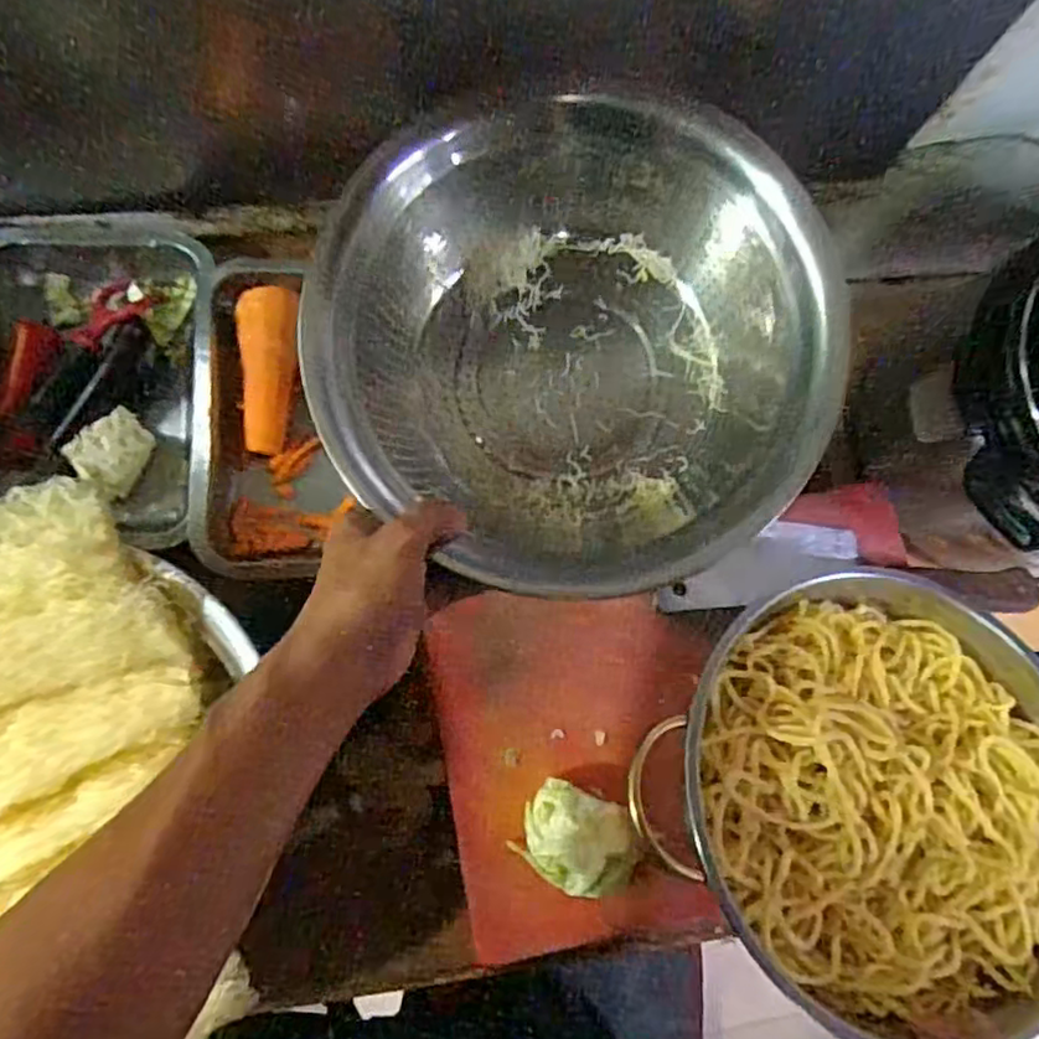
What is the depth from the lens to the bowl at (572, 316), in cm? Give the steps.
Opposite edges: (299, 344), (849, 344)
Real size parallel to the image plane: about 37.1 cm
Size in the image = 849 - 299 = 550 px
Focal length: about 780 px
Depth = focal length * real size / size in the image = 780 * 37.1 / 550 = 52.6 cm
